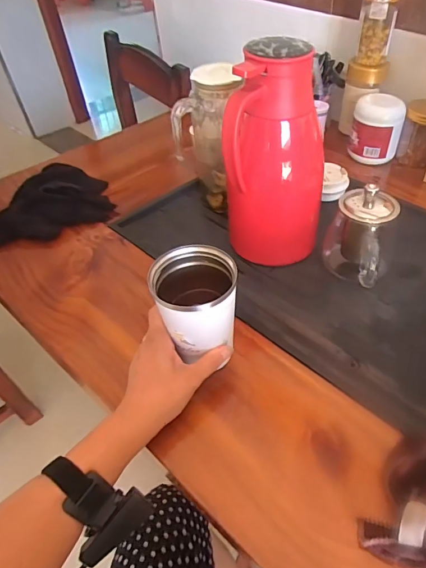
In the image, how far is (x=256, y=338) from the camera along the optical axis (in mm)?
484

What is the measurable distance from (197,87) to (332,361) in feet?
1.36

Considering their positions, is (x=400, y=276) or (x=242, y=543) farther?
(x=400, y=276)

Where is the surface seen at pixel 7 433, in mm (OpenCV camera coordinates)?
(-517, 386, 1068)

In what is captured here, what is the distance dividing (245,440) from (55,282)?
335 mm

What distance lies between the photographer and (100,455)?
0.35 meters

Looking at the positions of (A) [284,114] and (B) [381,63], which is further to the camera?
(B) [381,63]

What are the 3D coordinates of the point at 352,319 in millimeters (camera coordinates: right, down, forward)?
(185, 47, 498)

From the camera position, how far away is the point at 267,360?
46.2 centimetres

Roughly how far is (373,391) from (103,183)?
56.3cm

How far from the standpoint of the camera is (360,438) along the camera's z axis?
38.2cm

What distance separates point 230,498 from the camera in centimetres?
36.7

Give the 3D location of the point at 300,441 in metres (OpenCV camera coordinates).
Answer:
(0.090, 0.161, 0.386)

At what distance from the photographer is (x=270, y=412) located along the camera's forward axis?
0.42 m

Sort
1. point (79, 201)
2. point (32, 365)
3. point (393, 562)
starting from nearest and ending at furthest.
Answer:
point (393, 562) → point (79, 201) → point (32, 365)

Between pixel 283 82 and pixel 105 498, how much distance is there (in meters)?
0.45

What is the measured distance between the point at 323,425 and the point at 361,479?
0.06 metres

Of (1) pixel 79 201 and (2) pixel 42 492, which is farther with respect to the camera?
(1) pixel 79 201

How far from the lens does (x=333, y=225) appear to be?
1.788 feet

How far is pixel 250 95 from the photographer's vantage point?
0.44 meters

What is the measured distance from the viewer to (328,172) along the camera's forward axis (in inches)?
26.07

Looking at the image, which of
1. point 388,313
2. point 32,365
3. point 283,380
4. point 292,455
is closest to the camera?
point 292,455

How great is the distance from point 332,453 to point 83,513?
0.752ft
